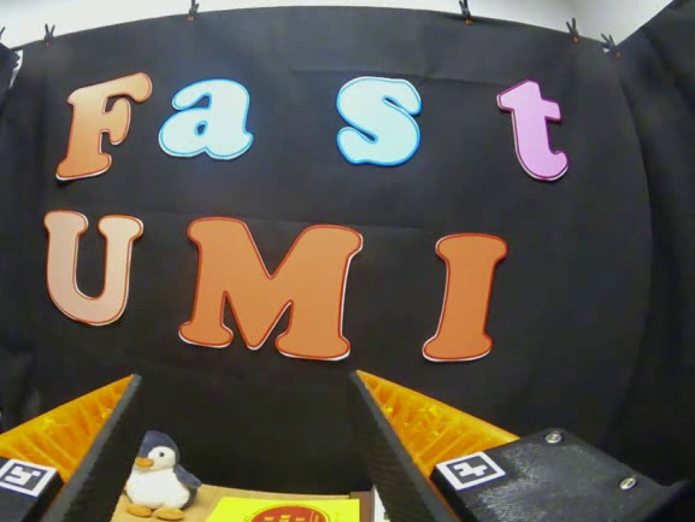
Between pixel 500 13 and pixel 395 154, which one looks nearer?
pixel 395 154

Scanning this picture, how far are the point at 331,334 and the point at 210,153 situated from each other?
20.17 inches

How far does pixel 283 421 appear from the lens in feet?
2.501

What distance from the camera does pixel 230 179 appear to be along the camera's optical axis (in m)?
0.793

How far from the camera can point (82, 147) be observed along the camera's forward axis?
81.9cm

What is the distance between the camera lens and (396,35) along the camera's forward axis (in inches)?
31.12

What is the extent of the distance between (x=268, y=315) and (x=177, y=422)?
0.369 metres

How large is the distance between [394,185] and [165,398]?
72.5 cm

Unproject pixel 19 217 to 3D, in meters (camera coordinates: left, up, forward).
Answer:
(0.907, 0.118, 0.824)

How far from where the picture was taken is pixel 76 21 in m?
0.903

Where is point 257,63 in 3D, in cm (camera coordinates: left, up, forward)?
(18.9, 52.9, 80.0)

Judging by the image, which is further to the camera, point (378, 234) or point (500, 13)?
point (500, 13)

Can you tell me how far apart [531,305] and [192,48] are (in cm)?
105.5

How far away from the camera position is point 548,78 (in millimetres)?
764

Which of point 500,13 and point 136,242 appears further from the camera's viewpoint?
point 500,13

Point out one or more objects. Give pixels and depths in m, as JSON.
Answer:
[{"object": "small plush penguin", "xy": [160, 477], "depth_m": 0.536}]

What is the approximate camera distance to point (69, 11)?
2.958 feet

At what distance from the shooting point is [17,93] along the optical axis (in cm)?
83.0
